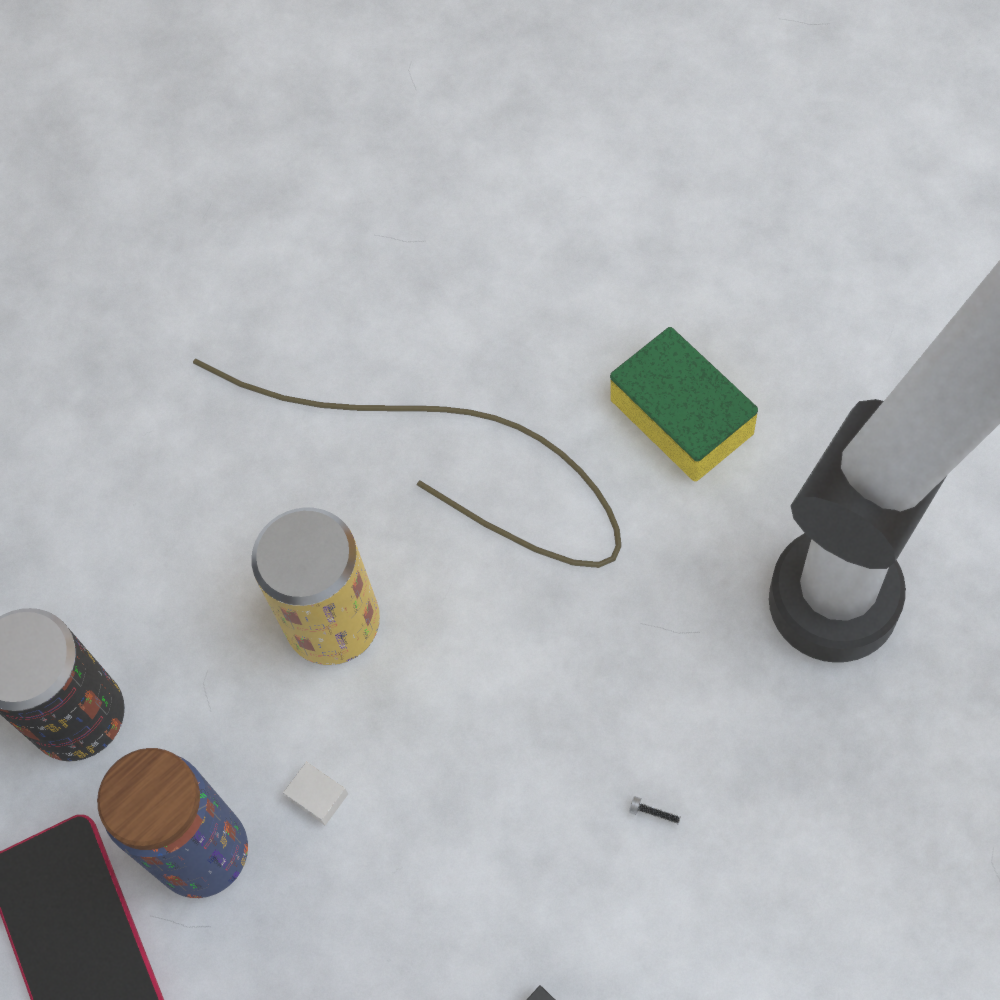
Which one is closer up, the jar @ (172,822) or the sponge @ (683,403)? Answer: the jar
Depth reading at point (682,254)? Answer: 125.1 centimeters
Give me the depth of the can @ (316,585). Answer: 102.6 centimeters
